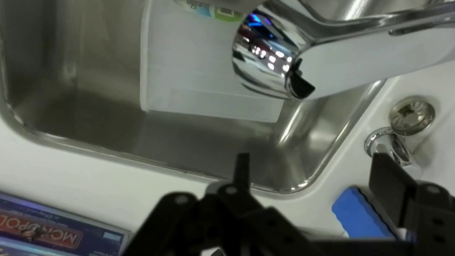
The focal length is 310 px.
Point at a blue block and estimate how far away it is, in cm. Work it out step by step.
Pixel: (358, 214)
Opposite edges: (346, 232), (375, 209)
Size in the image = sqrt((375 - 346)^2 + (232 - 209)^2) = 37 px
Physical size ≈ 5.9 cm
Depth = focal length * physical size / size in the image = 310 * 5.9 / 37 = 49.4 cm
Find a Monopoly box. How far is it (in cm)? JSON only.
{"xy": [46, 231], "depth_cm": 44.0}
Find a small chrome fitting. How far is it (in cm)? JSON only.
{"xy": [390, 147], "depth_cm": 40.3}
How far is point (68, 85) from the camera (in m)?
0.46
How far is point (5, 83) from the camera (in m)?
0.35
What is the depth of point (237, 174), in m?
0.14
